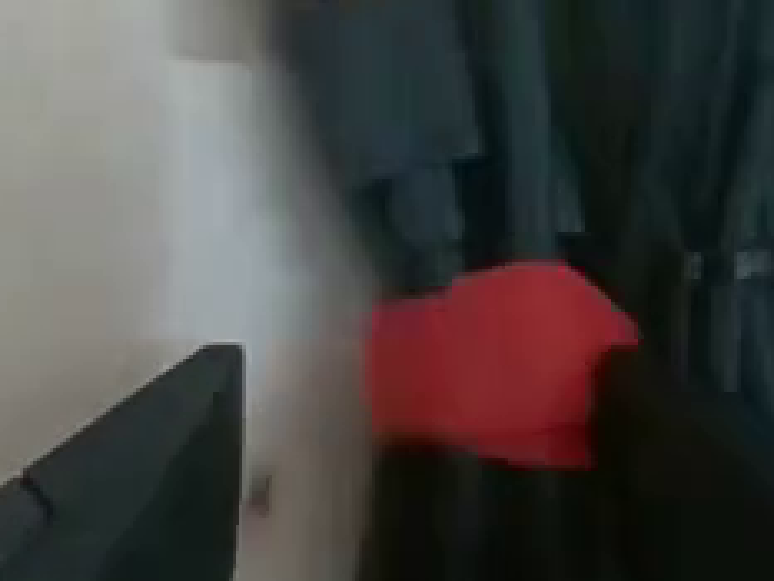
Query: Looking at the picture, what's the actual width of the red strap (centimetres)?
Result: roughly 2.2cm
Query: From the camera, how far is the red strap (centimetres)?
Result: roughly 10.0cm
